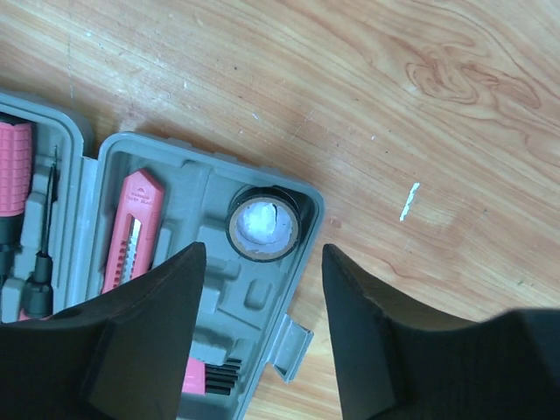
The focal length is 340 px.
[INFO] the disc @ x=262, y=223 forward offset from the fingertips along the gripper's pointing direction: 3.8 centimeters
